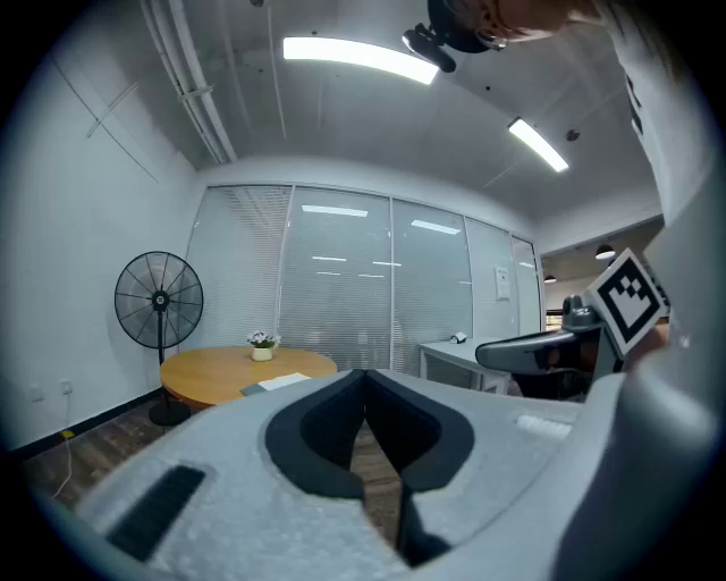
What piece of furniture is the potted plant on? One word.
Table
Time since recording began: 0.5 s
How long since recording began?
It has been 0.5 s since recording began.
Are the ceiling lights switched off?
No, the ceiling lights are on.
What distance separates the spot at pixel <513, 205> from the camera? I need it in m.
2.57 metres, roughly.
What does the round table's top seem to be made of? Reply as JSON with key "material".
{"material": "wood"}
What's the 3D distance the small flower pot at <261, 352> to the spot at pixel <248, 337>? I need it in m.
Straight line: 0.12 metres.
